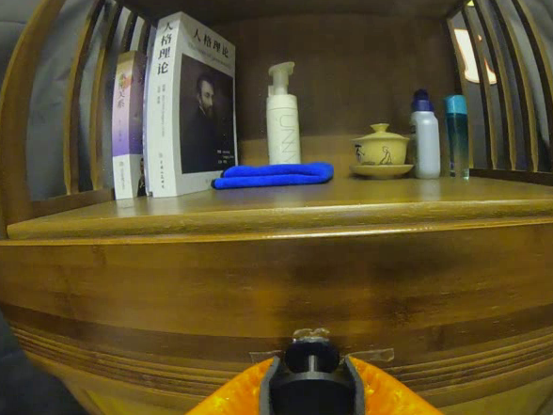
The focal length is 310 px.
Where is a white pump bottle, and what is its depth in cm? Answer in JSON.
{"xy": [282, 115], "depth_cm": 37.4}
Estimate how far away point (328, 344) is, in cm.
14.9
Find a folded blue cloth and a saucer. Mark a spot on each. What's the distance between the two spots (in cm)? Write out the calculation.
Folded blue cloth: pixel (273, 175), depth ≈ 35.2 cm
Saucer: pixel (382, 172), depth ≈ 37.1 cm
Difference in the image plane ≈ 13.3 cm
Depth difference = 37.1 - 35.2 = 1.9 cm
Distance = √(difference in the image plane² + depth difference²) = √(13.3² + 1.9²) = 13.4 cm
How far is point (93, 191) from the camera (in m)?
0.305
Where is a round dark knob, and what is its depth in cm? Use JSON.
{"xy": [311, 382], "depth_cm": 11.7}
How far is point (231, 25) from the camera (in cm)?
42.0
